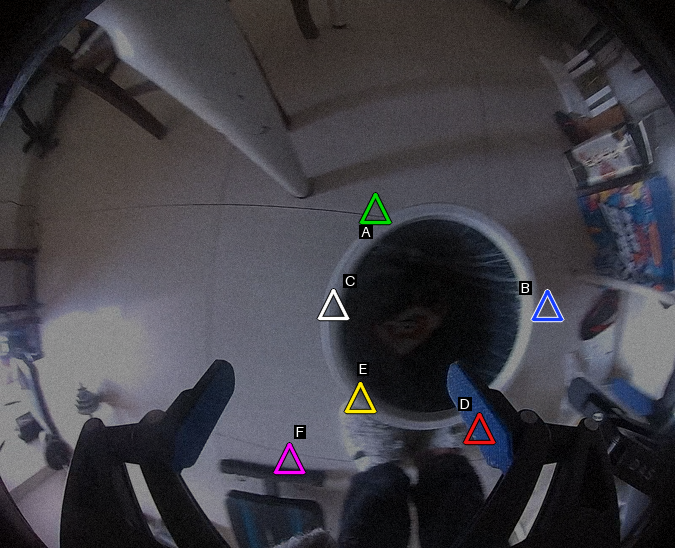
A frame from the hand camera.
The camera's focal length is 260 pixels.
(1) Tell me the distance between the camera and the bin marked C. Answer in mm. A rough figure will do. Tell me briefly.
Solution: Maybe 249 mm.
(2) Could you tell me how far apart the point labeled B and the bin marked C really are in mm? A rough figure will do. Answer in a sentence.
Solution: It's about 580 mm.
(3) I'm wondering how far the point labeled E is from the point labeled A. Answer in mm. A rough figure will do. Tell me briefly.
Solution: Straight line: 371 mm.
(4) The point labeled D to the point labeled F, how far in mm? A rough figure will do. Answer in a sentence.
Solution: I'd say 648 mm.
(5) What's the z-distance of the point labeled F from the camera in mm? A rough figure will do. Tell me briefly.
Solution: Approximately 558 mm.
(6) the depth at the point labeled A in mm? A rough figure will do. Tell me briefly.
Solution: Roughly 497 mm from the viewpoint.
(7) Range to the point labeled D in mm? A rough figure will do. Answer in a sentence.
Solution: It's about 75 mm away.
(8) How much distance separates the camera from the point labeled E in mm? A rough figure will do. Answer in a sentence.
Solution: That's 253 mm.
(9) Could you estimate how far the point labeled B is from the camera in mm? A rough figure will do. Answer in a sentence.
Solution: Its depth is about 486 mm.
